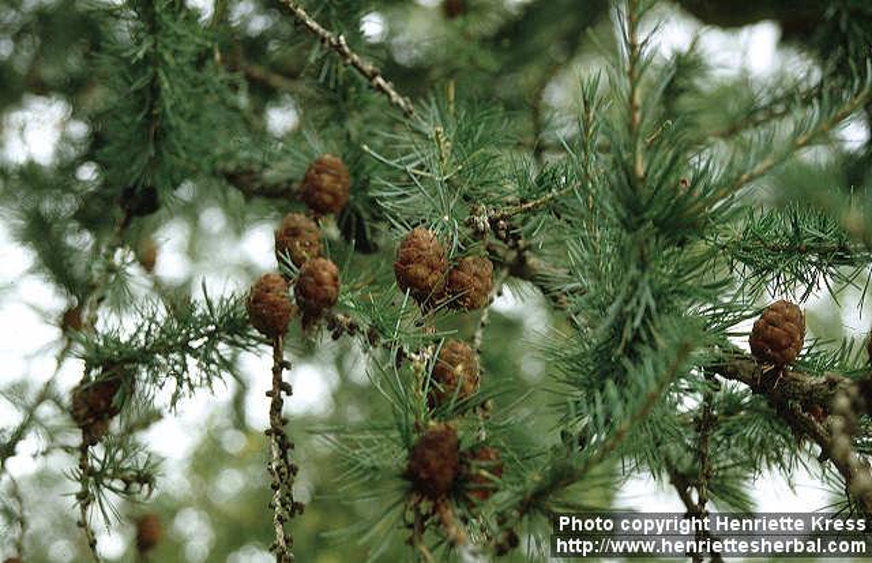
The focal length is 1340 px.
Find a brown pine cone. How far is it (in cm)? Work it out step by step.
Location: (435, 462)
Edge pixels: (427, 498), (443, 424)
Size in the image = sqrt((443 - 427)^2 + (498 - 424)^2) = 76 px
Actual size: about 2.5 cm
Distance = focal length * actual size / size in the image = 1340 * 2.5 / 76 = 44.1 cm
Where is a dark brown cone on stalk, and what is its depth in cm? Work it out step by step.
Location: (421, 265)
Edge pixels: (418, 226), (423, 303)
Size in the image = sqrt((423 - 418)^2 + (303 - 226)^2) = 77 px
Actual size: about 2.9 cm
Distance = focal length * actual size / size in the image = 1340 * 2.9 / 77 = 50.5 cm
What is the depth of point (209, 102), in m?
0.74
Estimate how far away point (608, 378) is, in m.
0.47
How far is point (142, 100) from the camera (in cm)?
69.0
